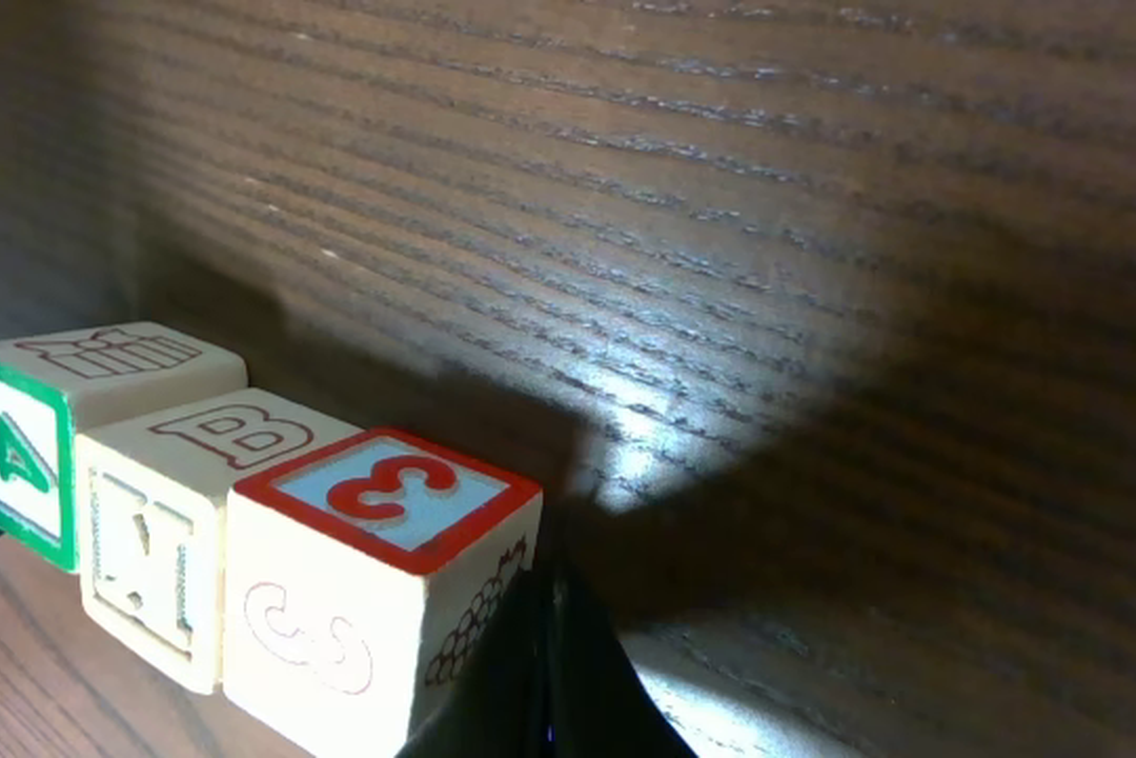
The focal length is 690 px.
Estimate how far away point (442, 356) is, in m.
0.101
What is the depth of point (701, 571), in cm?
8.8
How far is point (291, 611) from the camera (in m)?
0.083
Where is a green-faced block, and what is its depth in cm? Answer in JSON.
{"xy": [64, 382], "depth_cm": 10.1}
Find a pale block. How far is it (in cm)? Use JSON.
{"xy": [381, 529], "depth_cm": 8.1}
